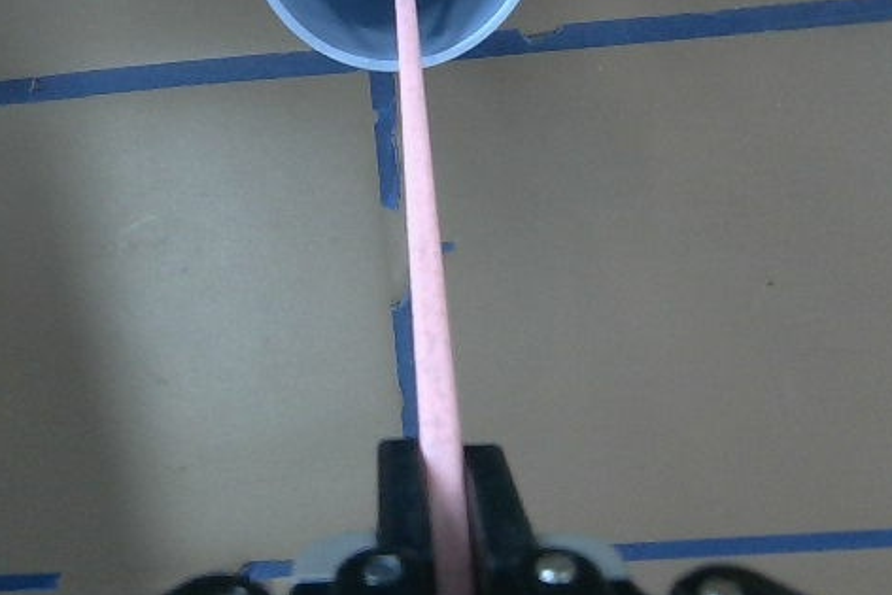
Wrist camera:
**Question:** Along the gripper frame's vertical axis, how far is the pink chopstick at (441, 442) from where the gripper points?
**Answer:** up by 0.5 in

**Question:** What's the range from the camera to the pink chopstick at (441, 442)?
**Answer:** ~6.0 in

